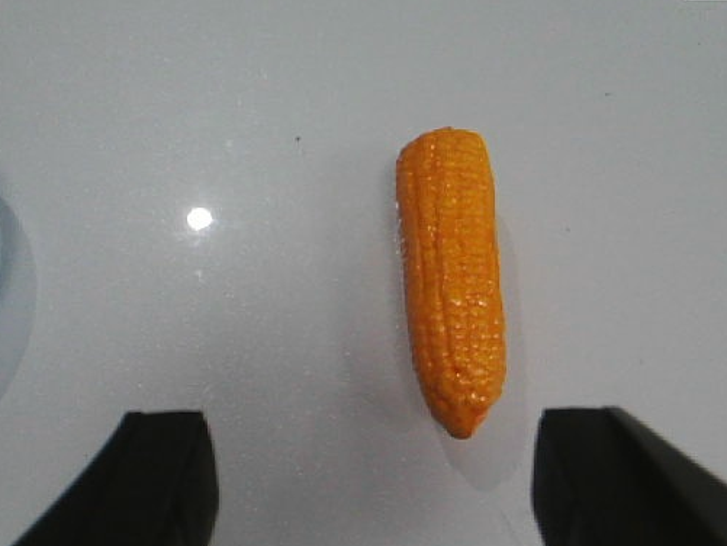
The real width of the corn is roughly 1.5in.
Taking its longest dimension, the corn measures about 5.2in.
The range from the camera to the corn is 12.1in.
